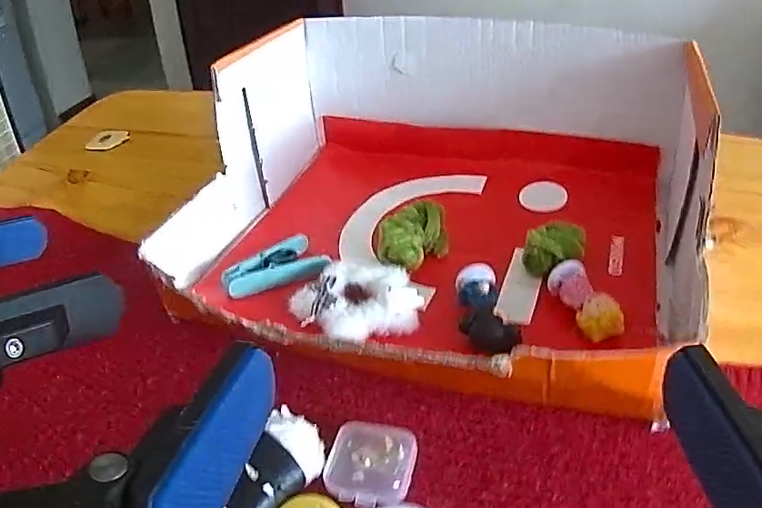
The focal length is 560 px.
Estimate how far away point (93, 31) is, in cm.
388.9
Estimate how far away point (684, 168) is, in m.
0.316
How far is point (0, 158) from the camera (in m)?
0.985
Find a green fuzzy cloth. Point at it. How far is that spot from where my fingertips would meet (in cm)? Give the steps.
Where the fingertips would meet: pixel (469, 354), depth ≈ 12.9 cm
Green fuzzy cloth: pixel (411, 232), depth ≈ 30.8 cm
Ahead = object depth − fingertip depth = 30.8 − 12.9 = 17.9 cm
Right of the fingertips ≈ -3.0 cm
Down from the fingertips ≈ -1.8 cm
Distance = √(ahead² + right² + down²) = √(17.9² + (-3.0)² + (-1.8)²) = 18.2 cm
